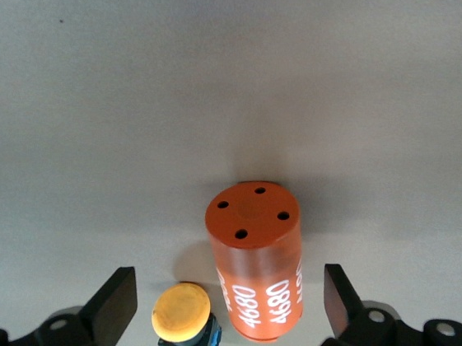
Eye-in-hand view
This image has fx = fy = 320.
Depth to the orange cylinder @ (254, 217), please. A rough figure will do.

around 6 inches

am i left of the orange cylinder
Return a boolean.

true

